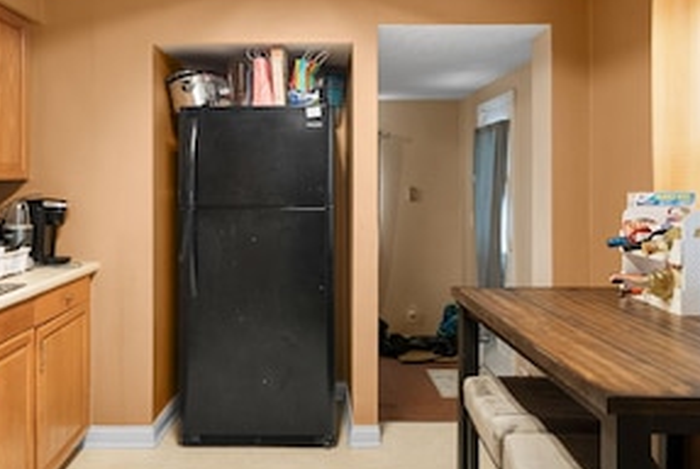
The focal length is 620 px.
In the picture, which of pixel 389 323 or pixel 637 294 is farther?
pixel 389 323

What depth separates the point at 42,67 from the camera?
10.2ft

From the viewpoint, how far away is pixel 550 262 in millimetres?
3314

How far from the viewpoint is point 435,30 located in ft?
10.6

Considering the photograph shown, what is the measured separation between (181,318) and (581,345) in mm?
2291

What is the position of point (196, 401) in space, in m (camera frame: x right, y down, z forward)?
(-0.80, 0.84, 3.22)

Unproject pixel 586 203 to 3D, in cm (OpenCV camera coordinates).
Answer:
(120, -17, 325)

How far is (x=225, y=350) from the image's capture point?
3203 mm

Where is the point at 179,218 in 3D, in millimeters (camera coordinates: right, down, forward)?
(-985, -102, 3490)

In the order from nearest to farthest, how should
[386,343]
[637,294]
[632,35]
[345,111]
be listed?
[637,294] < [632,35] < [345,111] < [386,343]

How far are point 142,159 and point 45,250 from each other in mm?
660

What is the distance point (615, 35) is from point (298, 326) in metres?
2.08

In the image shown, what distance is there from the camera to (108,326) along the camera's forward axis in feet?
10.5

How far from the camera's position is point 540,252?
3409 millimetres

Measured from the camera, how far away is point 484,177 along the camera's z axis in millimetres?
4997

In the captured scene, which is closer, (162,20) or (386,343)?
(162,20)

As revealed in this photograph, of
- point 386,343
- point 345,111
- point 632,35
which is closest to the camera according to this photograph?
point 632,35

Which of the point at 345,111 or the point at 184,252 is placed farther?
the point at 345,111

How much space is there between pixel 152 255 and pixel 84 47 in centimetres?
114

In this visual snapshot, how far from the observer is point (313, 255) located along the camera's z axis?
318 centimetres

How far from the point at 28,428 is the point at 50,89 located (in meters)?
1.68

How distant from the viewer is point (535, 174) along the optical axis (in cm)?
346

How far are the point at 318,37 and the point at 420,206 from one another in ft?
8.96
